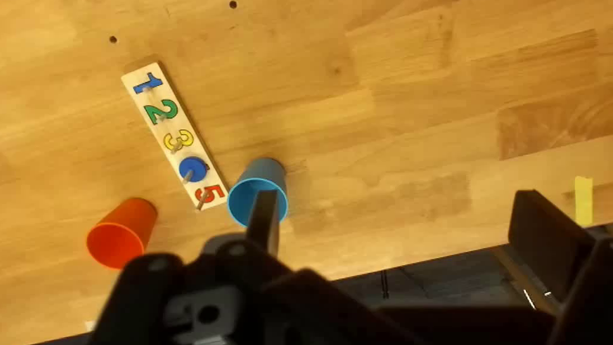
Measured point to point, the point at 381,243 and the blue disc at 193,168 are 30.6 centimetres apart.
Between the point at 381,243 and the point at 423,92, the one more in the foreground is the point at 423,92.
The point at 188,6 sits 53.1 centimetres from the camera.
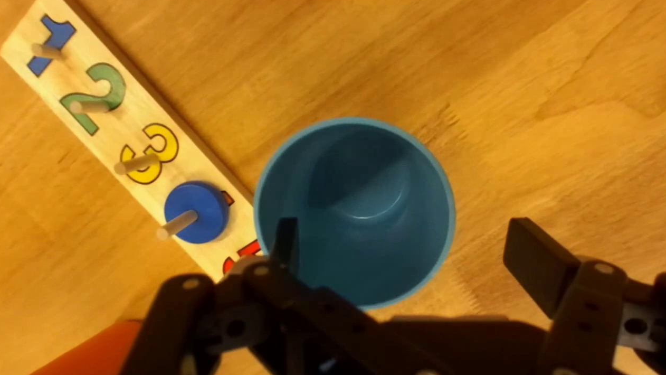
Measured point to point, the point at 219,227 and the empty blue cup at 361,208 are 8.8 centimetres apart.
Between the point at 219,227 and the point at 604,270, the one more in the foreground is the point at 604,270.
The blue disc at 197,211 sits 23.7 centimetres from the camera.
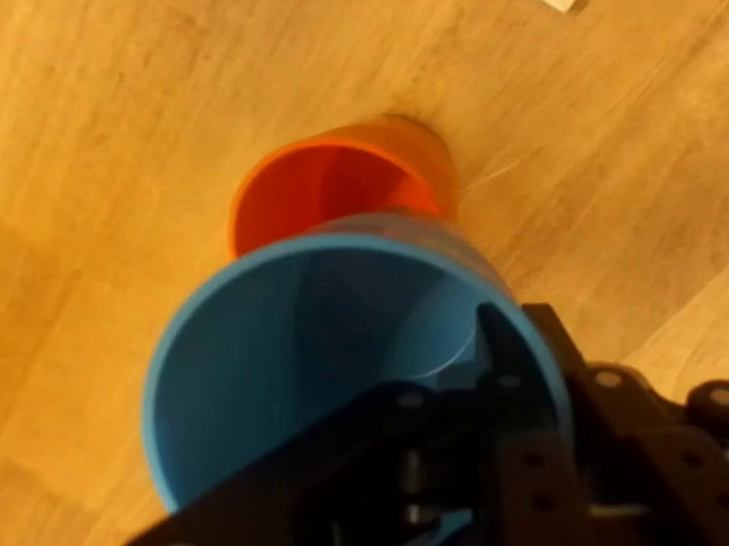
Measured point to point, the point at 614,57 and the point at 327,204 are 12.5 centimetres apart.
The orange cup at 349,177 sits 28.7 centimetres from the camera.
